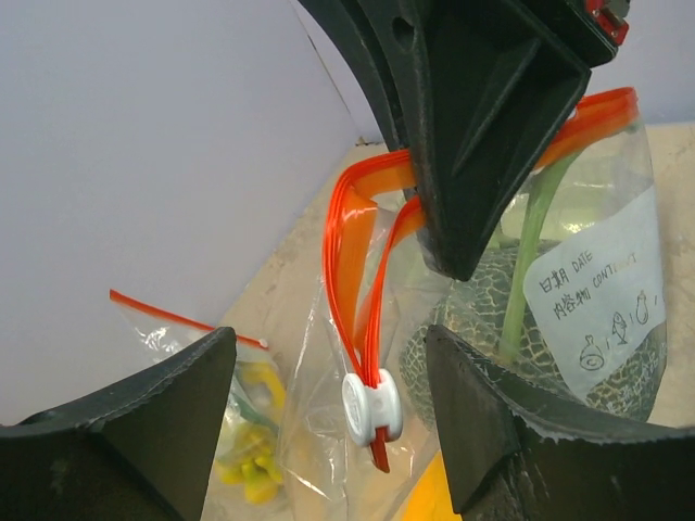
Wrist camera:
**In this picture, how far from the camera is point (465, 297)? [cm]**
16.3 centimetres.

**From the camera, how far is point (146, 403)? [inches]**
Close to 3.2 inches.

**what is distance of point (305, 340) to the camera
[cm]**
That's 63.7 centimetres.

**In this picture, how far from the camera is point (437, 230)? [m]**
Maybe 0.141 metres.

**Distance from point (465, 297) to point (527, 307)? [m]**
They're about 0.022 metres apart.

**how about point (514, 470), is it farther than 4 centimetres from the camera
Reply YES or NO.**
YES.

